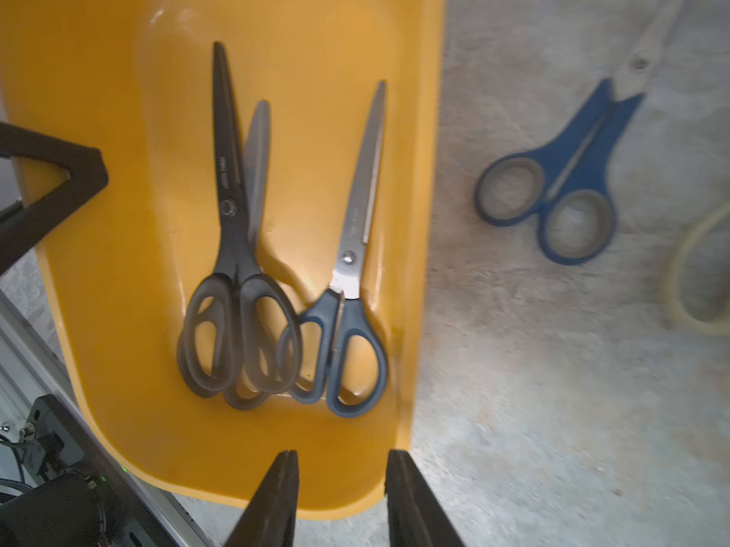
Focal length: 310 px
Measured from the fingertips, the heaped scissors located at (344, 291) are 0.090 meters away.
From the look of it, the black-handled scissors located at (238, 285) are 0.183 meters from the camera.
From the hand's current position, the black-handled scissors located at (238, 285) are to the left.
